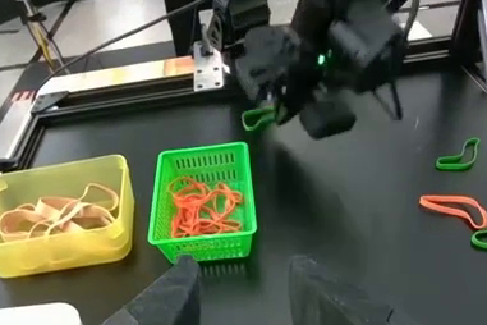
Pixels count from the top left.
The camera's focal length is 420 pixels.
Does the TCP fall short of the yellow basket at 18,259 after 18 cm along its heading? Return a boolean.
True

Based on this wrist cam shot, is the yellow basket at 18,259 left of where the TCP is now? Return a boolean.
True

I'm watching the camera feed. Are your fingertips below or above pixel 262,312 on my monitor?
Above

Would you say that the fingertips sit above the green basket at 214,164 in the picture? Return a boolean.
False

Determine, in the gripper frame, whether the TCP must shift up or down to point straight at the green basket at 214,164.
Down

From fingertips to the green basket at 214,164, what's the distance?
Approx. 43.4 cm

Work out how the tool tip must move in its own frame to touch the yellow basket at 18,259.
22.7 cm left, 16.7 cm down, 32.1 cm forward

